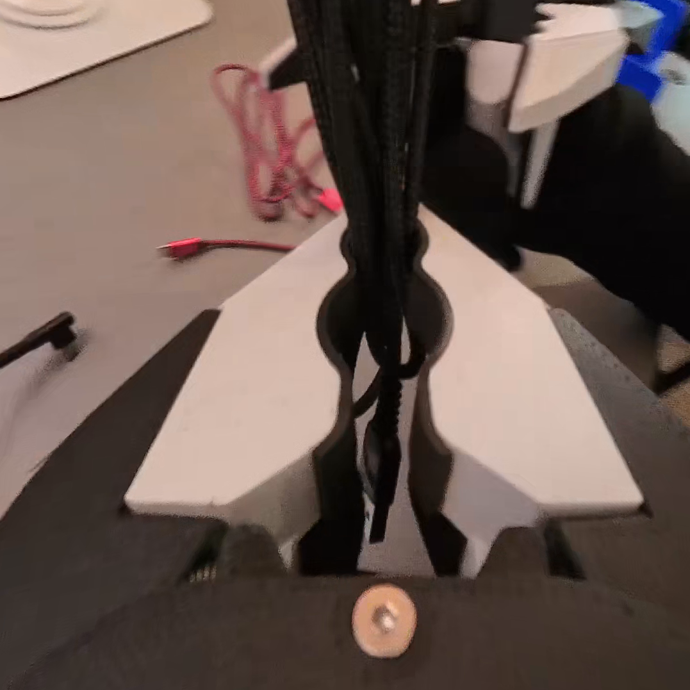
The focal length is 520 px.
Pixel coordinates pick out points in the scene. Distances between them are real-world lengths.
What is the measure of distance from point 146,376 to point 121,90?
37.5 cm

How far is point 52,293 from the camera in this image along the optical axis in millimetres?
292

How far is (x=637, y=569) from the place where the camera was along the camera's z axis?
5.9 centimetres

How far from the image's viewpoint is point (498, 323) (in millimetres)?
90

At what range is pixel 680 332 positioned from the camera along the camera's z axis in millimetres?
345

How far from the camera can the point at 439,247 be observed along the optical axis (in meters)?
0.108

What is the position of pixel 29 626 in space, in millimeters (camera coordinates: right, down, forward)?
(-31, 27, 61)

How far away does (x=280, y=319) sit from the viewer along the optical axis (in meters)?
0.094

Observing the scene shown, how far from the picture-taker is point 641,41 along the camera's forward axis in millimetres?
144

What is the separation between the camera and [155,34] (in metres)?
0.407

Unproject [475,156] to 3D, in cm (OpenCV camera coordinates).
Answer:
(5.1, -7.4, 18.7)

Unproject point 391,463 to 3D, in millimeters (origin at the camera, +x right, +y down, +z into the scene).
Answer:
(12, 27, 132)

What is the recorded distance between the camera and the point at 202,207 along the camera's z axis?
34.0cm
